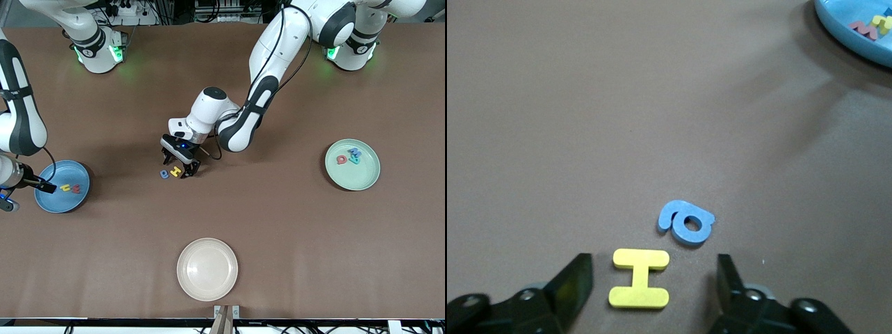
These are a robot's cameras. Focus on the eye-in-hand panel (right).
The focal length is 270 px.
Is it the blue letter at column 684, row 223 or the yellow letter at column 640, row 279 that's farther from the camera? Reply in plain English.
The blue letter is more distant.

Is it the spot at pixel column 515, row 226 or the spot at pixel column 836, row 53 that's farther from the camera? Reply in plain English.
The spot at pixel column 836, row 53 is more distant.

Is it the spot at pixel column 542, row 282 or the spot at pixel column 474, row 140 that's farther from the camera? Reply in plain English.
The spot at pixel column 474, row 140 is more distant.

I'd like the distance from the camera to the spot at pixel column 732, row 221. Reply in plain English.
I'd say 7.0 inches.

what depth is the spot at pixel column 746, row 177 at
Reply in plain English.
That's 7.8 inches.

